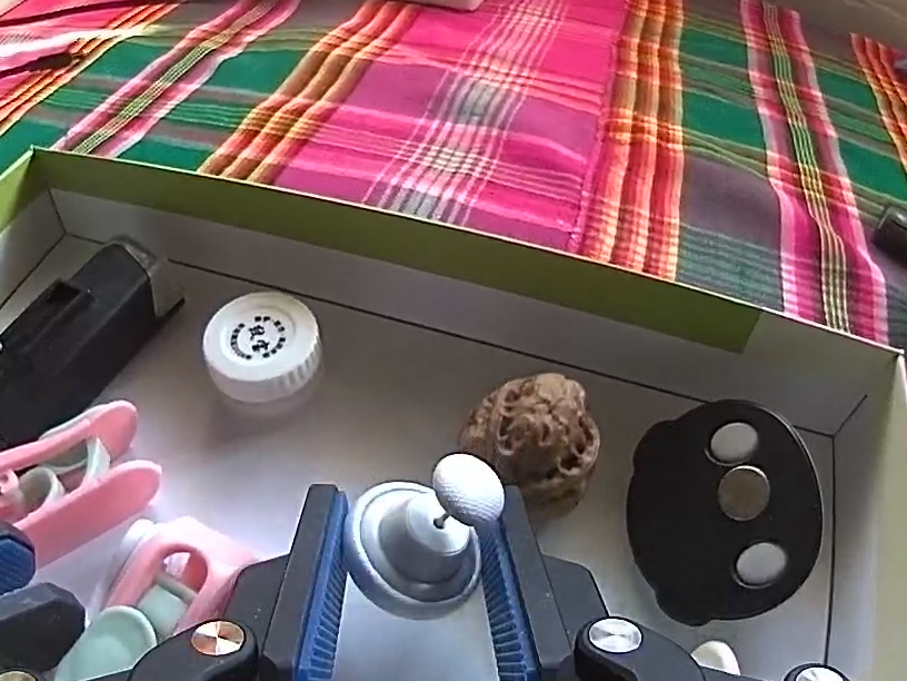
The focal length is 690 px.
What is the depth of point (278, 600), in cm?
8.6
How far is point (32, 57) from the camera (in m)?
0.298
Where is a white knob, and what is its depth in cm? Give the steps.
Pixel: (464, 484)
Edges: (439, 461), (496, 518)
Size in the image = sqrt((496 - 439)^2 + (518 - 461)^2) = 81 px
Physical size: about 1.2 cm
Distance from the camera = focal length * physical size / size in the image = 690 * 1.2 / 81 = 10.2 cm
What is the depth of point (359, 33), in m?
0.289
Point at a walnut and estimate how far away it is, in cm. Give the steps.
Pixel: (537, 434)
Edges: (491, 394), (592, 473)
Size in the image = sqrt((592 - 491)^2 + (473 - 394)^2) = 128 px
Physical size: about 2.5 cm
Distance from the camera = focal length * physical size / size in the image = 690 * 2.5 / 128 = 13.5 cm
